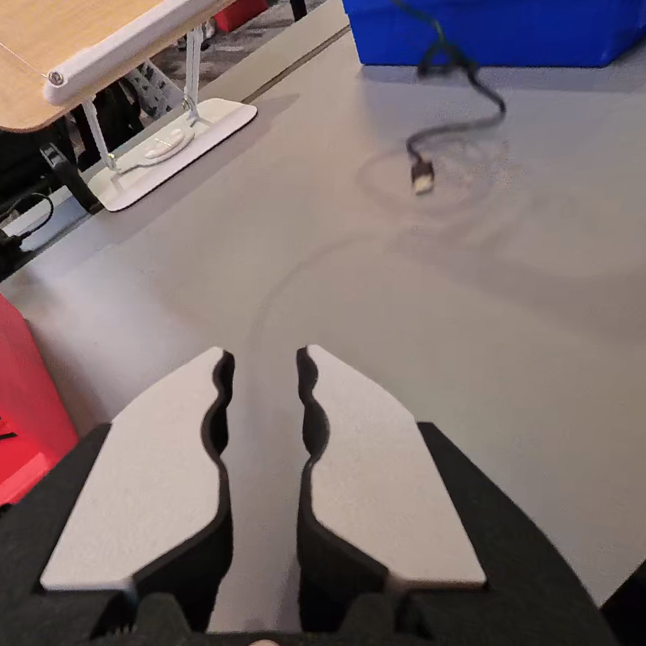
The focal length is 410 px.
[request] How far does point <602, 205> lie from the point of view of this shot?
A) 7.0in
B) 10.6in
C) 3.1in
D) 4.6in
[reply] B) 10.6in
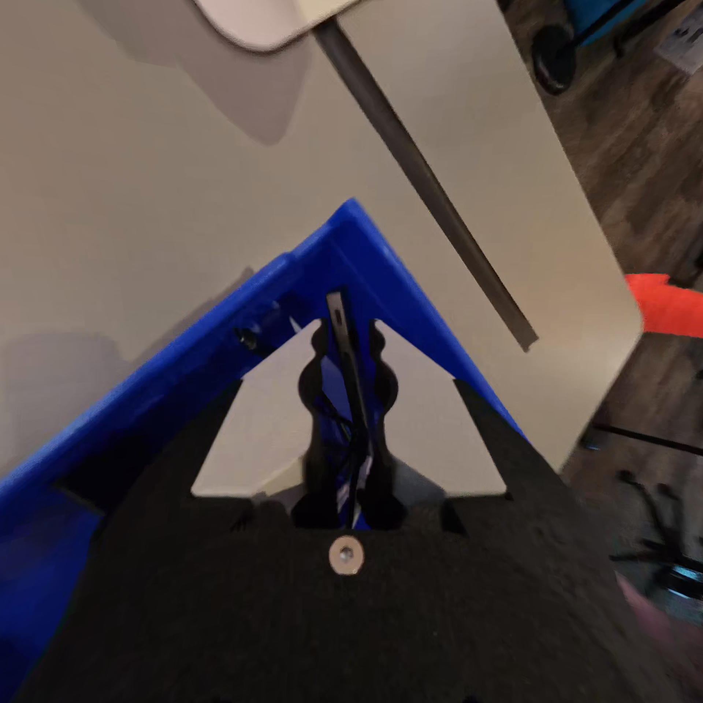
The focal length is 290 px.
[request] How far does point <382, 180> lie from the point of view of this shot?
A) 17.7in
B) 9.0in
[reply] B) 9.0in
